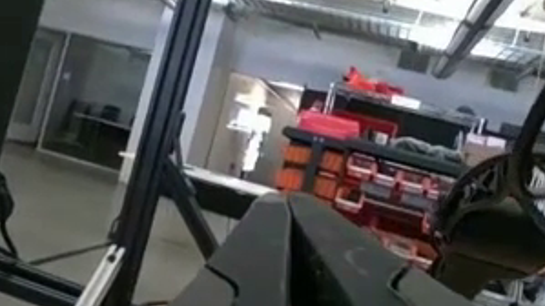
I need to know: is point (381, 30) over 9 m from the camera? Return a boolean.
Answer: false
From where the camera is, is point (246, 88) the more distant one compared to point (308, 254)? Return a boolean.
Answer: true
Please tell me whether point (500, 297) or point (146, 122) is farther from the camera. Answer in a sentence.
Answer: Of point (500, 297) and point (146, 122), the one farther from the camera is point (500, 297).
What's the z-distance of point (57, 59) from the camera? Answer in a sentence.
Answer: By my estimate, point (57, 59) is 4.83 m from the camera.
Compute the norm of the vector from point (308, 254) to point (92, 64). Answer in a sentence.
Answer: The straight-line distance between point (308, 254) and point (92, 64) is 5.01 m.
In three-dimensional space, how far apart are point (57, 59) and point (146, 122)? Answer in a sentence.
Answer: Measured in 3D, the distance from point (57, 59) to point (146, 122) is 4.47 m.
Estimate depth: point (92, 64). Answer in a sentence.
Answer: In camera coordinates, point (92, 64) has a depth of 4.80 m.
